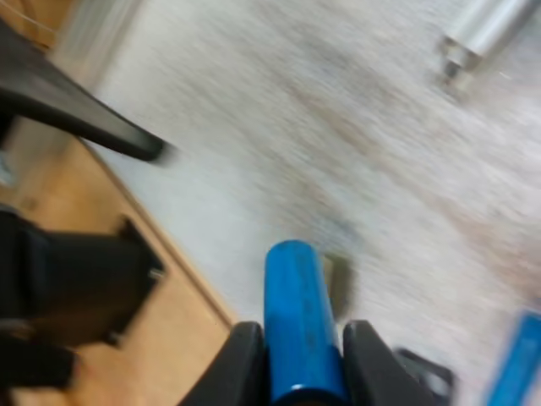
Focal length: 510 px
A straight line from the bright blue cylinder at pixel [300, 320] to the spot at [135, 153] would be 7.6 cm long.
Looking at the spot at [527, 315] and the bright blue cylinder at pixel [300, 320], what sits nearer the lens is the bright blue cylinder at pixel [300, 320].
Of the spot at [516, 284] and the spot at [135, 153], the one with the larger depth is the spot at [516, 284].
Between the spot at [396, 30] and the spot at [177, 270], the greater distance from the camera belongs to the spot at [177, 270].
